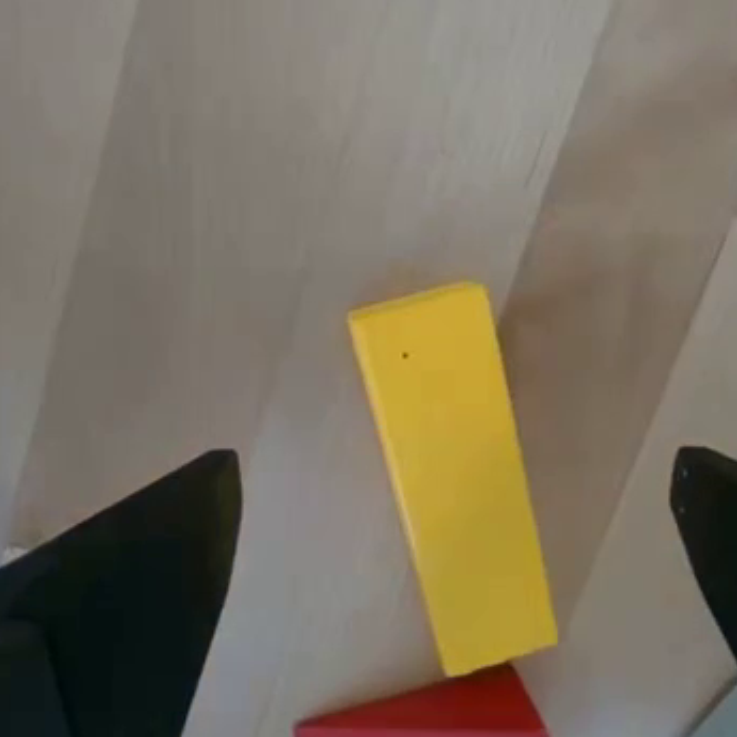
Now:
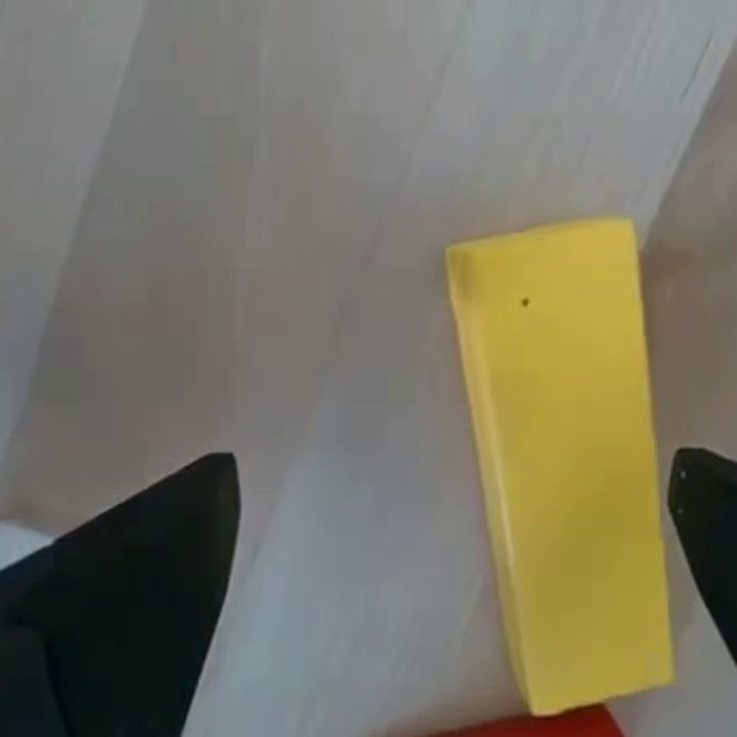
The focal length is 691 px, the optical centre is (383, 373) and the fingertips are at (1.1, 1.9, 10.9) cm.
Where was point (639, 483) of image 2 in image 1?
[513, 489]
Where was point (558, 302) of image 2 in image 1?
[431, 354]
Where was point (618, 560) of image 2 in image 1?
[502, 548]
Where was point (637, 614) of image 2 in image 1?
[522, 589]
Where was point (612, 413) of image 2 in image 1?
[484, 435]
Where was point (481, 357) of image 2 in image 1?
[377, 397]
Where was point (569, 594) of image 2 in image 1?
[465, 576]
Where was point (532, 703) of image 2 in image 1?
[445, 665]
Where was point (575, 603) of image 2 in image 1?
[471, 583]
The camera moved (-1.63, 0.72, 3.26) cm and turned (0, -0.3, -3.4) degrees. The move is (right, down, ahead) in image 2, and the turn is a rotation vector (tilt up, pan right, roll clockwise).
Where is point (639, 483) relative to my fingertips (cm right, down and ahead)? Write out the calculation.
Same point in image 1: (513, 489)
Lens distortion: small
Without the rotation = (513, 489) rotated by (0, 0.3, 3.4) degrees = (510, 497)
Parallax in x = 510 - 639 = -129 px
Pixels from centre = 510 - 383 = 127 px
Depth = (focal length × move right - pixels from centre × move ahead) / parallax = (691 × (-1.63) - 127 × 3.26) / (-129) = (-1126.33 - 414.02) / (-129) = -1540.35 / (-129) = 11.9 cm
Right of the camera = (x - centre x) × depth / focal length = (639 - 383) × 11.9 / 691 = 4.4 cm
Down from the camera = (y - centre y) × depth / focal length = (483 - 373) × 11.9 / 691 = 1.9 cm
From the fingertips = (right, down, depth) - fingertips = (4.4, 1.9, 11.9) - (1.1, 1.9, 10.9) = (3.3, 0.0, 1.0) cm
Between the fingers? maybe
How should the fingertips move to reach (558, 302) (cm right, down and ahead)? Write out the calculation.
Same point in image 1: (431, 354)
Lens distortion: small
Without the rotation = (431, 354) rotated by (0, 0.3, 3.4) degrees = (436, 357)
Parallax in x = 436 - 558 = -122 px
Pixels from centre = 436 - 383 = 53 px
Depth = (focal length × move right - pixels from centre × move ahead) / parallax = (691 × (-1.63) - 53 × 3.26) / (-122) = (-1126.33 - 172.78) / (-122) = -1299.11 / (-122) = 10.6 cm
Right of the camera = (x - centre x) × depth / focal length = (558 - 383) × 10.6 / 691 = 2.7 cm
Down from the camera = (y - centre y) × depth / focal length = (302 - 373) × 10.6 / 691 = -1.1 cm
From the fingertips = (right, down, depth) - fingertips = (2.7, -1.1, 10.6) - (1.1, 1.9, 10.9) = (1.6, -3.0, -0.3) cm
Between the fingers? no
